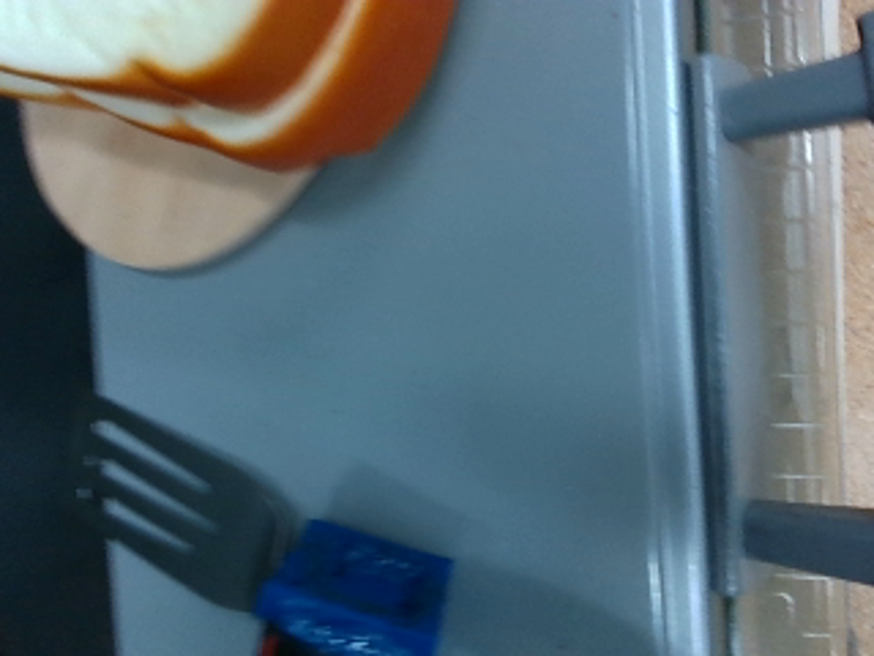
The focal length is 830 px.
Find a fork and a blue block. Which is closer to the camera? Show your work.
Fork: at (151, 493), depth ≈ 26.0 cm
Blue block: at (356, 589), depth ≈ 19.7 cm
Comparison: 19.7 < 26.0
Answer: blue block
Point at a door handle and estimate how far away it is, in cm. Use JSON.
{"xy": [796, 99], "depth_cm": 18.9}
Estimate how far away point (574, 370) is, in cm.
20.8
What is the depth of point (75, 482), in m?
0.27
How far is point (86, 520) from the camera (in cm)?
27.2
